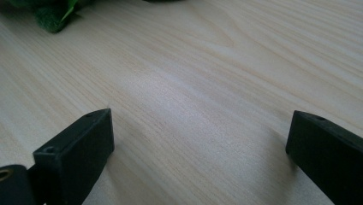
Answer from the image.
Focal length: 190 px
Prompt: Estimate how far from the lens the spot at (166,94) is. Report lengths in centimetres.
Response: 11.5 centimetres

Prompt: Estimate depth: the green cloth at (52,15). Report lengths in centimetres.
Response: 13.8 centimetres

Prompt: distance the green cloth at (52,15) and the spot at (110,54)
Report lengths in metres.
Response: 0.058 metres

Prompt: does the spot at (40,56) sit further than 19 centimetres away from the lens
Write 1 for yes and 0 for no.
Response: 0

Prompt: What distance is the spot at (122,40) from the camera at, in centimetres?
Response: 13.6 centimetres

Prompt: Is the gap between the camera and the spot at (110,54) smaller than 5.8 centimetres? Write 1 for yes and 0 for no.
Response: 0

